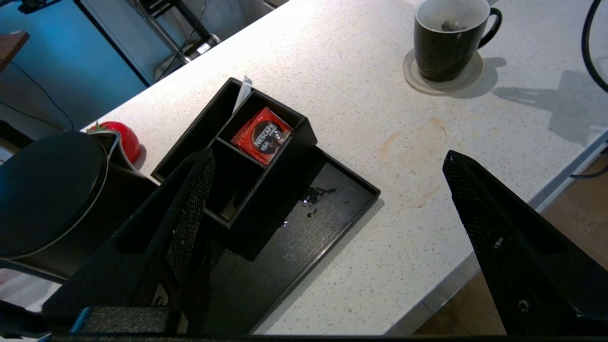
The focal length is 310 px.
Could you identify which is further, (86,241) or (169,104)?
(169,104)

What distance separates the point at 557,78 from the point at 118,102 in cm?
181.6

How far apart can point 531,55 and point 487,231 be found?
0.489m

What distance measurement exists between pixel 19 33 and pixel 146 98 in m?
0.786

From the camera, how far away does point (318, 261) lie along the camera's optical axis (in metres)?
0.368

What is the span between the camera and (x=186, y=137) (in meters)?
0.386

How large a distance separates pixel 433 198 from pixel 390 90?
18.7 centimetres

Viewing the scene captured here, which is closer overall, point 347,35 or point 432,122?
point 432,122

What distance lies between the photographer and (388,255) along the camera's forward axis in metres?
0.359

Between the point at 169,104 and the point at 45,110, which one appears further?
the point at 45,110

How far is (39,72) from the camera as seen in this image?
4.374 feet

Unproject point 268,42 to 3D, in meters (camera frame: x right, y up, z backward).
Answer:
(-0.074, 0.258, -0.595)

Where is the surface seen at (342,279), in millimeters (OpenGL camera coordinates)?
(41, -118, -358)

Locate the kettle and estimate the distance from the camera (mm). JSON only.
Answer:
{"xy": [45, 190], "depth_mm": 257}

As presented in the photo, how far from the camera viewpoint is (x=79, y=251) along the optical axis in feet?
0.848

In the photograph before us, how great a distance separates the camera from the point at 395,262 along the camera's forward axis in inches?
13.90

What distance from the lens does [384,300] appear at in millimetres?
337

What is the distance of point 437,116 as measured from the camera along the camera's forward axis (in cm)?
43.5
